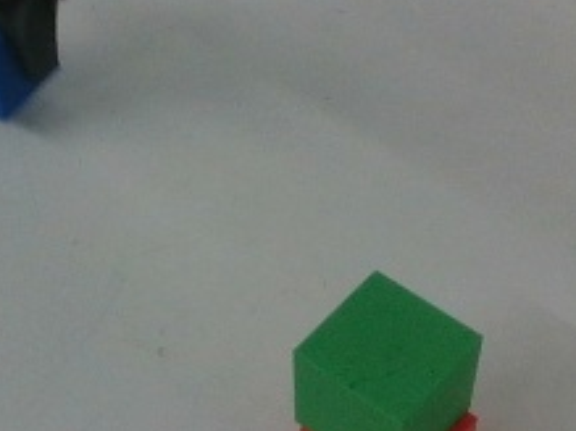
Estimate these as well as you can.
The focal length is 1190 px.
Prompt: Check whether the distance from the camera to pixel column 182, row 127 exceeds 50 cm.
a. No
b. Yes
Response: b

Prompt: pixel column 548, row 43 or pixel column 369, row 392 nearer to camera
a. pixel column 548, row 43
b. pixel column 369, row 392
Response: b

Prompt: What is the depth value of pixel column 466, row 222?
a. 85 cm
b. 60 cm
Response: b

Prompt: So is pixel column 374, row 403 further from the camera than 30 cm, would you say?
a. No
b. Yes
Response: b

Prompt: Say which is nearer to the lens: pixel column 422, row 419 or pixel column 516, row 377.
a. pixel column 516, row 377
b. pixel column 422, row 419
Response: b

